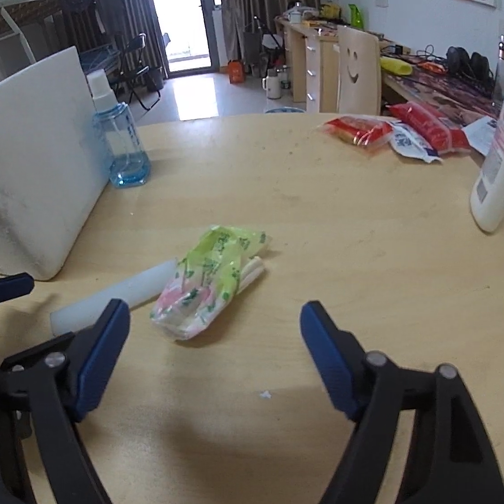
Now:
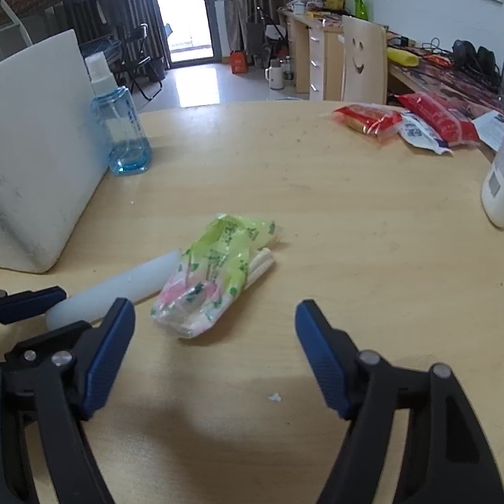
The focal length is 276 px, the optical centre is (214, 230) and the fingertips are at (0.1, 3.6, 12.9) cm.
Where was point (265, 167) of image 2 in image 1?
[258, 179]
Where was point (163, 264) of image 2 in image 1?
[161, 272]
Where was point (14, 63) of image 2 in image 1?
[19, 80]
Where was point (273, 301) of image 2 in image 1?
[264, 305]
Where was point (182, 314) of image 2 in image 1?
[179, 317]
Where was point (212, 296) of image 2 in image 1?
[206, 300]
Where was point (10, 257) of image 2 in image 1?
[16, 266]
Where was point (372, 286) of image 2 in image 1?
[358, 291]
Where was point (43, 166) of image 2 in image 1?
[48, 179]
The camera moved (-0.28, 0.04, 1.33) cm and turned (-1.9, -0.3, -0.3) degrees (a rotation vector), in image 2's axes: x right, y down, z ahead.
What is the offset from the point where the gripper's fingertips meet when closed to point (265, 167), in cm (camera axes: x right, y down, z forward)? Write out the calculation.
Same point in image 1: (258, 179)
Lens distortion: small
With the camera's turn undone = (258, 179) rotated by (1.9, 0.3, 0.3) degrees = (260, 170)
Shift in x = 260 − 265 = -5 px, too small to triangulate
Depth ≈ 24.6 cm
Right of the camera ≈ 4.6 cm
Down from the camera ≈ -5.8 cm
From the fingertips = (right, down, depth) − fingertips = (4.6, -5.8, 24.6) − (0.1, 3.6, 12.9) = (4.5, -9.4, 11.7) cm
Between the fingers? no
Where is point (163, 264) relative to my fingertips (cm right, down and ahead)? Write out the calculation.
Same point in image 1: (161, 272)
Lens distortion: small
With the camera's turn undone = (161, 272) rotated by (1.9, 0.3, 0.3) degrees = (163, 262)
Shift in y = 262 − 264 = -2 px, too small to triangulate
Depth ≈ 17.6 cm
Right of the camera = (x − centre x) × depth / focal length = (163 − 214) × 17.6 / 276 = -3.3 cm
Down from the camera = (y − centre y) × depth / focal length = (264 − 230) × 17.6 / 276 = 2.2 cm
From the fingertips = (right, down, depth) − fingertips = (-3.3, 2.2, 17.6) − (0.1, 3.6, 12.9) = (-3.4, -1.4, 4.7) cm
Between the fingers? no
